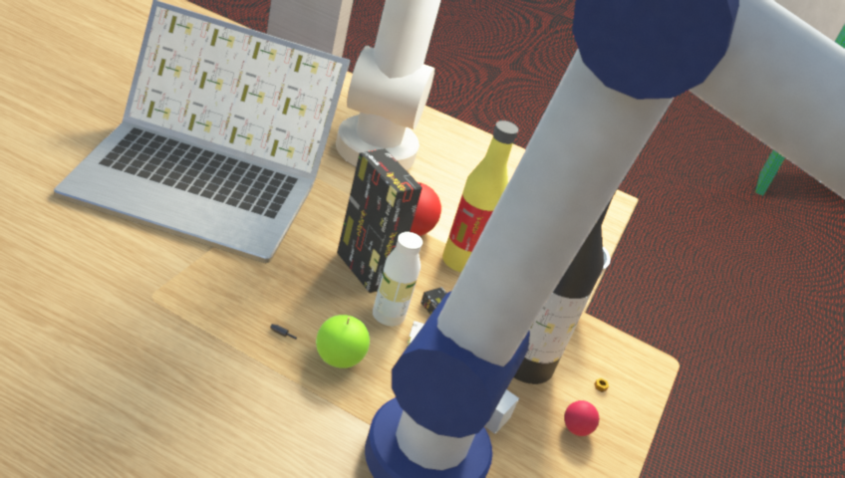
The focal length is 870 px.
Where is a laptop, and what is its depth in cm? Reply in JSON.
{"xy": [214, 134], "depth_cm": 133.6}
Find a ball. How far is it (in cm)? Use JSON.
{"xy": [581, 418], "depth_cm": 104.2}
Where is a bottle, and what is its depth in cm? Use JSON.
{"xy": [479, 197], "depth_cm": 118.6}
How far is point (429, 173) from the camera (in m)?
1.451
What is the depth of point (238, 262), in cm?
116.9
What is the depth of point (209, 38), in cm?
131.7
